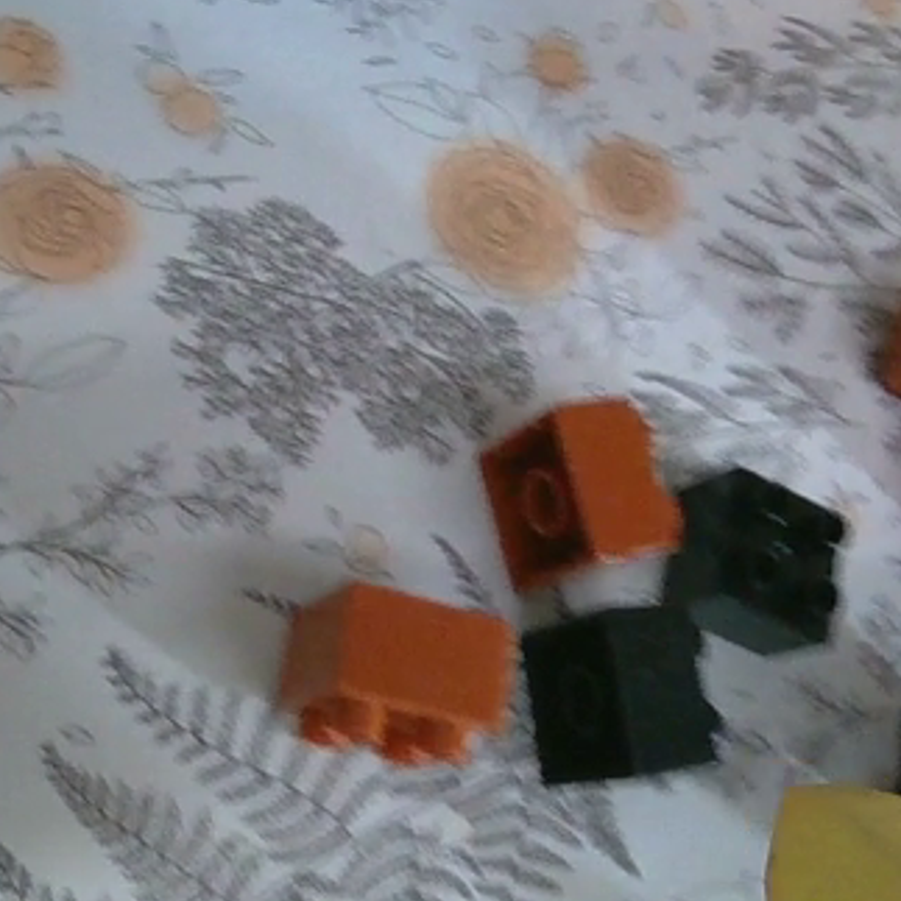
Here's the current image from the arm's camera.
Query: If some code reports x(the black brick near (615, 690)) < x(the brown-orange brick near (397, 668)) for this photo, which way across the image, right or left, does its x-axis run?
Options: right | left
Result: left
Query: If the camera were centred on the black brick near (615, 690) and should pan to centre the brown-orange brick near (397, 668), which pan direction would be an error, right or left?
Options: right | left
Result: right
